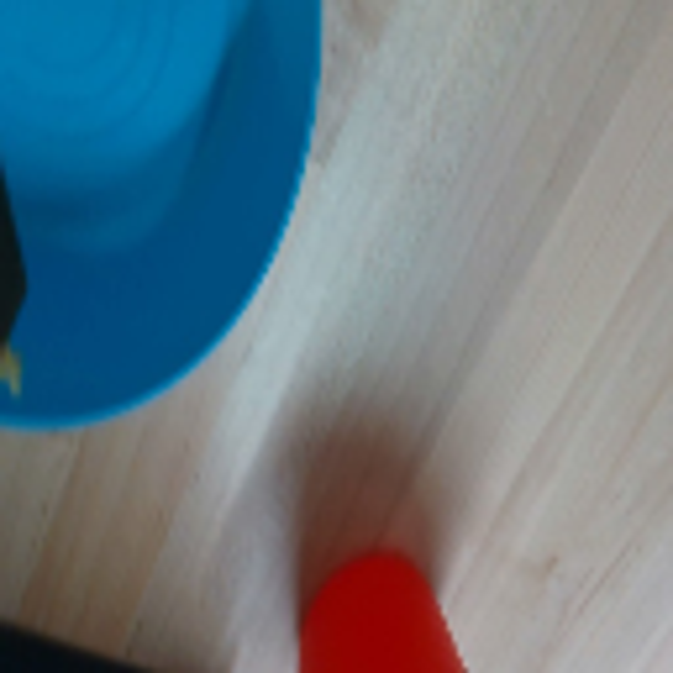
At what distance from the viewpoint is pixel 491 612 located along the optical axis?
0.25 m

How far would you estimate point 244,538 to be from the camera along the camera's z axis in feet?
0.71

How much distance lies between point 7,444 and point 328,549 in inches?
4.08

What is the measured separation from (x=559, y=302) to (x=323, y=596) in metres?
0.11

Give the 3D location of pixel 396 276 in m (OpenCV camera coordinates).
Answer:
(0.018, -0.013, 0.197)

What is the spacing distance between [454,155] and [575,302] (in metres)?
0.06

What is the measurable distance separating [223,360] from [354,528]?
0.215ft

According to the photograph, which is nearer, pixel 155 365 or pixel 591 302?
pixel 155 365

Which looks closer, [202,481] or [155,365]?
[155,365]

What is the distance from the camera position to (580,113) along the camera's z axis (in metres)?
0.19

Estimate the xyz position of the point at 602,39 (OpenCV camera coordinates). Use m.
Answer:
(0.074, -0.062, 0.183)

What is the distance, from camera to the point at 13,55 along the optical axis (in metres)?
0.17

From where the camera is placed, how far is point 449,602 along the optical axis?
0.24 metres

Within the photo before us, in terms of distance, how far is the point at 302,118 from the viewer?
0.473 ft

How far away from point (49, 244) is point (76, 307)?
19 mm

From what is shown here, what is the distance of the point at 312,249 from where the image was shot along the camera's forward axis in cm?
19.0

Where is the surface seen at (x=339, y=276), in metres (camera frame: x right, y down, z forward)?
(0.001, -0.013, 0.194)

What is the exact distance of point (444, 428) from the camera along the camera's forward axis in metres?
0.22

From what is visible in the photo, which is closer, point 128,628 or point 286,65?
point 286,65

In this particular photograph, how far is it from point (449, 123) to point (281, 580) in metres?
0.13

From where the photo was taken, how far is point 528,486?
0.755 ft
